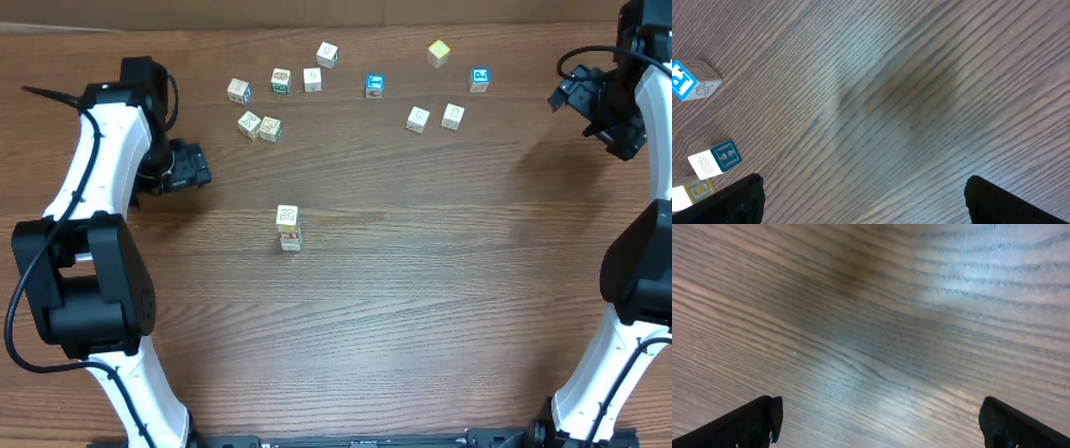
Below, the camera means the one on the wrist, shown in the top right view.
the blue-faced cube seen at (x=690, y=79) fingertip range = 0.222 m
